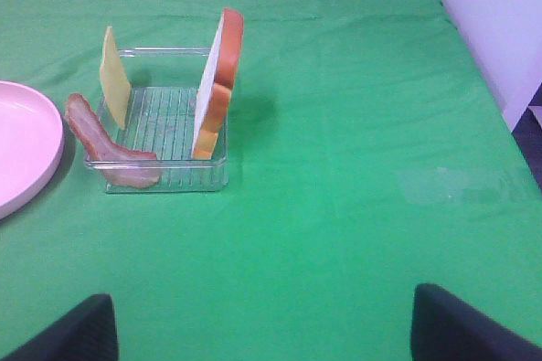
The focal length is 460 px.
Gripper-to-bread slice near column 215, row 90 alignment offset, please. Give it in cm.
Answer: 3.3 cm to the left, then 1.8 cm up
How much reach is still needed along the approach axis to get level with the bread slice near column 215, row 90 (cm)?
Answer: About 32.6 cm
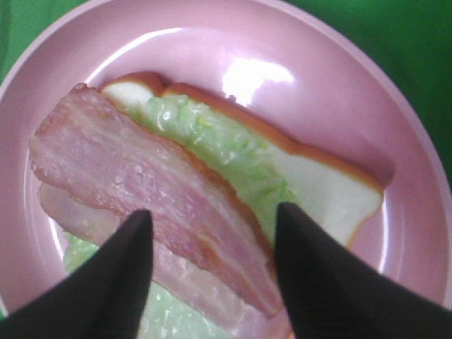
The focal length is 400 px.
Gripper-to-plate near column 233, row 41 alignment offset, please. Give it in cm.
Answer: 1.3 cm to the right, then 4.7 cm up
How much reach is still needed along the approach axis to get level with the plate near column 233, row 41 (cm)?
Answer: About 7.5 cm
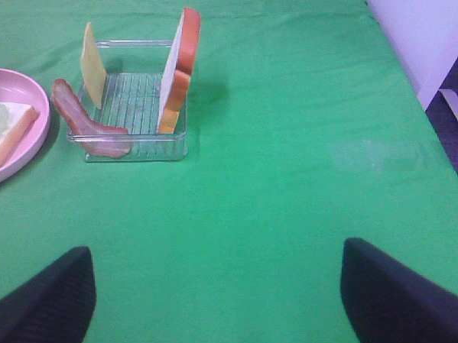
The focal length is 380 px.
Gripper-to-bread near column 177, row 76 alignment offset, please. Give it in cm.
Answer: 3.3 cm to the left, then 1.9 cm up
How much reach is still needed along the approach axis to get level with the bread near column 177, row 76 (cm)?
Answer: About 32.7 cm
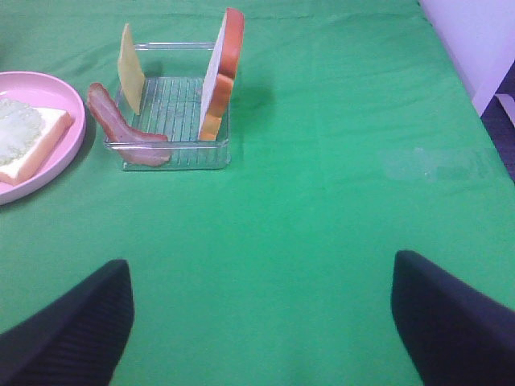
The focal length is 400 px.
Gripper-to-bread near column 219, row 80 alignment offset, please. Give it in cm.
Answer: 3.3 cm to the left, then 1.8 cm up
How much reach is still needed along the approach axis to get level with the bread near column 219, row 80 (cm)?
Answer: About 32.6 cm
